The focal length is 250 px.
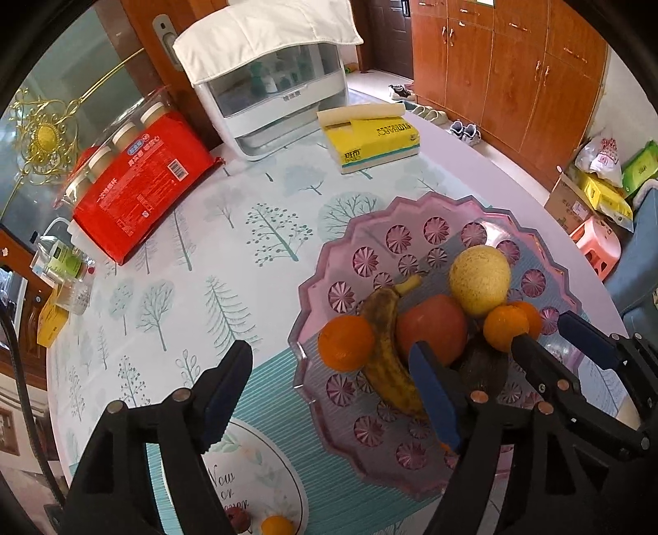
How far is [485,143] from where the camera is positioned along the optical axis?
4.471 feet

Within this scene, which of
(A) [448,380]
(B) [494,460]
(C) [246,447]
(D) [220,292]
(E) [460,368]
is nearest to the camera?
(B) [494,460]

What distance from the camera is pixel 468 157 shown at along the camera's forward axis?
345 mm

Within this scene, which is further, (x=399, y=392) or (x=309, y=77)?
(x=309, y=77)

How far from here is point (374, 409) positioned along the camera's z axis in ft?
0.633

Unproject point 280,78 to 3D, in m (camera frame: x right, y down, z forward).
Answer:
(-0.078, -0.333, 0.319)

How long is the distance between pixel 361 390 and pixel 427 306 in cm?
9.1

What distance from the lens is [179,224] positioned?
396mm

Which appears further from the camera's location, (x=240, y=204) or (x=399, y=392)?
(x=240, y=204)

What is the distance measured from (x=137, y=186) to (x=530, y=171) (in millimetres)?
1958

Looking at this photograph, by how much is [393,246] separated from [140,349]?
38.0cm

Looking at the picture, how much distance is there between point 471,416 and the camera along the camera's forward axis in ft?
0.213

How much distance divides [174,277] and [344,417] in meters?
0.321

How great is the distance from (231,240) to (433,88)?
2042 mm

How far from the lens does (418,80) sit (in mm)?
1486

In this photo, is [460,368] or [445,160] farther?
[445,160]

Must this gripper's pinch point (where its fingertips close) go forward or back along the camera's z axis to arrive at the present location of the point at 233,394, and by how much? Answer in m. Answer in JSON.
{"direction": "back", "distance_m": 0.041}

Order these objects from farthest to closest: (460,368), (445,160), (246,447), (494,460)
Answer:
(445,160) → (246,447) → (460,368) → (494,460)

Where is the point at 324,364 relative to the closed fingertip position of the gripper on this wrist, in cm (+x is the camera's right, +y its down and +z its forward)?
(-0.2, 3.4, 6.6)

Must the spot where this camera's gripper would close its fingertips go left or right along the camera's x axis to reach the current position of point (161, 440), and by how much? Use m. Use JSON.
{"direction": "left", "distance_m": 0.049}

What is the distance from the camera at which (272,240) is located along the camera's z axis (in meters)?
0.333

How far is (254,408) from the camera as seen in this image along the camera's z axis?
0.789ft

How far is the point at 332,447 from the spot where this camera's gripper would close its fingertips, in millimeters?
89

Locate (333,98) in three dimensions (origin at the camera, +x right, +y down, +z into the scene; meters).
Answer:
(0.011, -0.339, 0.386)

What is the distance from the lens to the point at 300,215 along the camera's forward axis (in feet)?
1.130

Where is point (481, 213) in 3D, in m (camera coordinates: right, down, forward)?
(0.162, -0.068, 0.223)

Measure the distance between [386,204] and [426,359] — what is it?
26.8 centimetres
